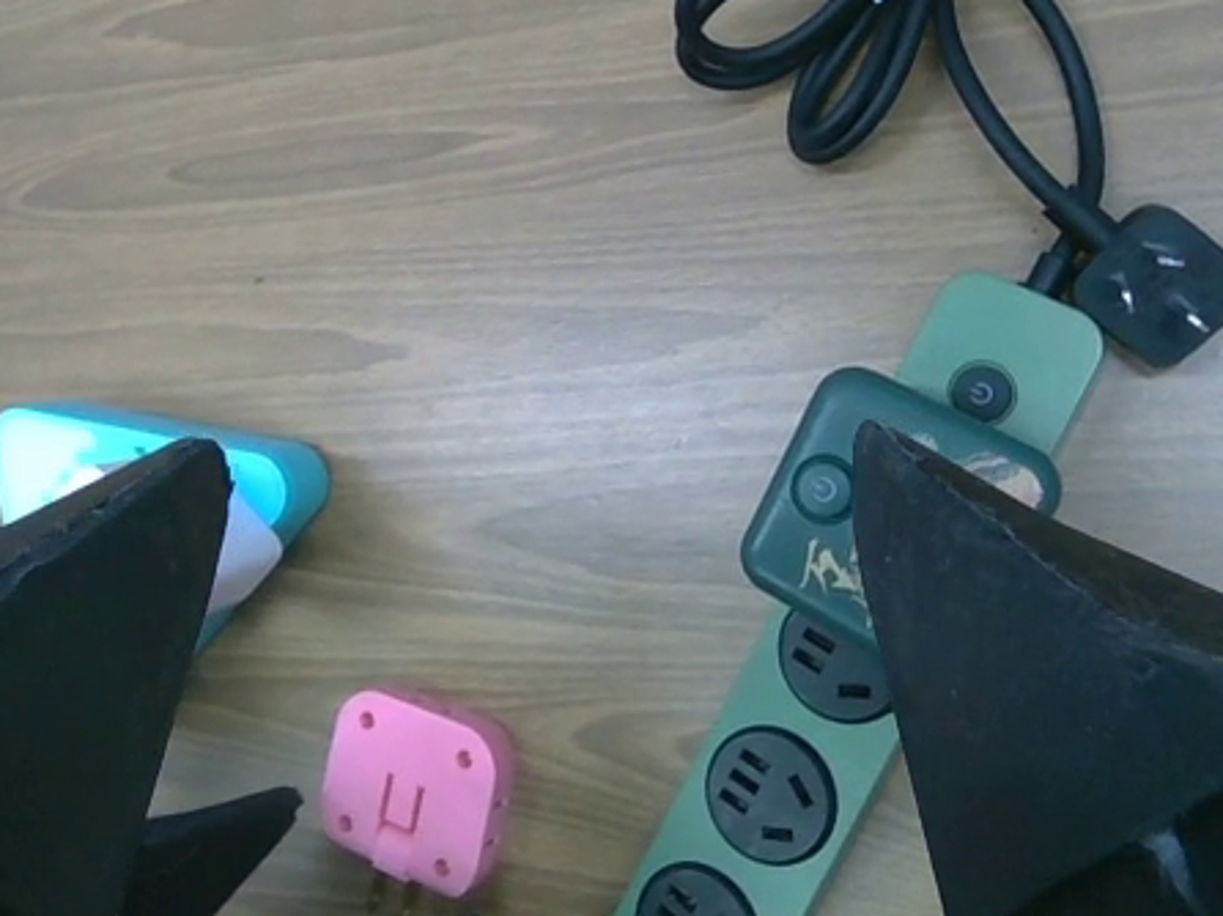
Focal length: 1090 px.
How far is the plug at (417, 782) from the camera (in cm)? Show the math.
Actual size ≈ 6.0 cm
Edge pixels: (398, 882), (434, 702)
Apparent size = √((434 - 398)² + (882 - 702)²) = 184 px
Distance = focal length × actual size / apparent size = 1090 × 6.0 / 184 = 35.5 cm
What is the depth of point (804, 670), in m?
0.297
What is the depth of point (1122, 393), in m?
0.301
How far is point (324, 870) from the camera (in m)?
0.387
